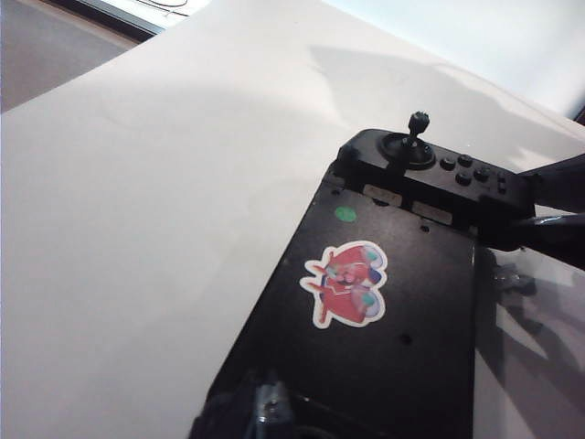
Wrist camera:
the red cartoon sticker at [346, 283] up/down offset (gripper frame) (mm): 24 down
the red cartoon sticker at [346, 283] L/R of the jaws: right
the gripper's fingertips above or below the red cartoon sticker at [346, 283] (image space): below
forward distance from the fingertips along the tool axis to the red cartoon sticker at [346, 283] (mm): 69
